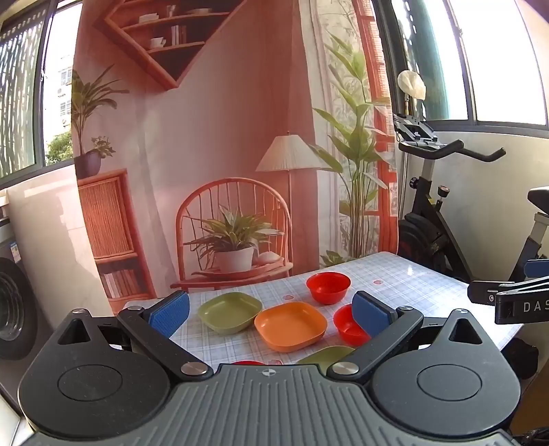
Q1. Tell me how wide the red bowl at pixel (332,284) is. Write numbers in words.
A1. Eleven centimetres

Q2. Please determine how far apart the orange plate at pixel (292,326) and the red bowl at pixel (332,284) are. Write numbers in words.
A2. Twenty centimetres

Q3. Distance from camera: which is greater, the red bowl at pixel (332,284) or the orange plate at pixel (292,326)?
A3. The red bowl

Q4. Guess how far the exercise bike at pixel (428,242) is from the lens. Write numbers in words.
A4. One hundred one centimetres

